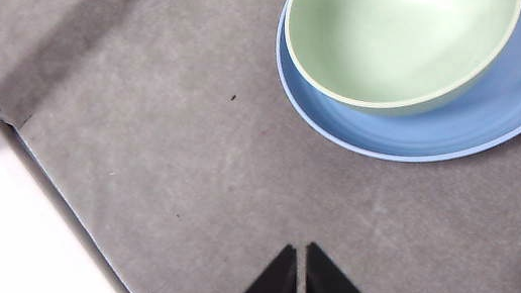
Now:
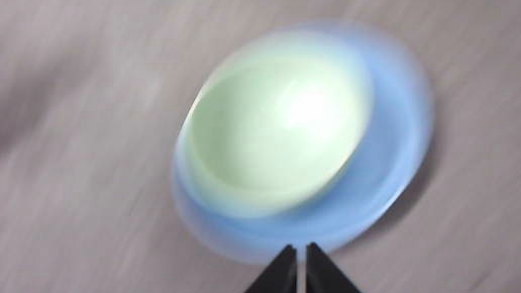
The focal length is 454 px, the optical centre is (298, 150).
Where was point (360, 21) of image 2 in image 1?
out of view
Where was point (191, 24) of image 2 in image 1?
out of view
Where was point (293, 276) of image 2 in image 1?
on the gripper
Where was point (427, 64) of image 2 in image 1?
out of view
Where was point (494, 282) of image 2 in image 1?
out of view
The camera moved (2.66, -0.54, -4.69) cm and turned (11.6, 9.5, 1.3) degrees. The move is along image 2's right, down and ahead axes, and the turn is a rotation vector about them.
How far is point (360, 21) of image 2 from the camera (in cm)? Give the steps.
Same point in image 1: out of view, so can't triangulate
Depth by eye ≈ 44.4 cm
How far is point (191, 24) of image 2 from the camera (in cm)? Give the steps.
Same point in image 1: out of view, so can't triangulate
Depth by eye ≈ 48.9 cm
